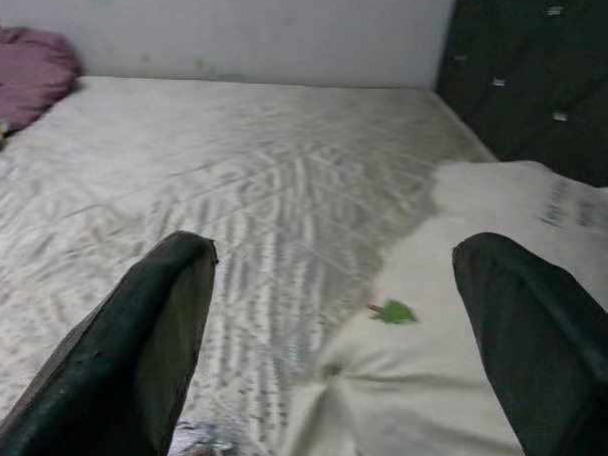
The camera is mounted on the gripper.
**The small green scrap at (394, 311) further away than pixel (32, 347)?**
No.

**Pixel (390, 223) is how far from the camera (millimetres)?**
Estimated at 776 mm.

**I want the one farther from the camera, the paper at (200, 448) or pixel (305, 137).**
Pixel (305, 137) lies farther out.

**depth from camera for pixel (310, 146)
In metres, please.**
About 1.013 m.

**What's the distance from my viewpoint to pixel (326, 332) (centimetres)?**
Its depth is about 56.3 cm.

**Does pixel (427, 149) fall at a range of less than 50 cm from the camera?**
No.

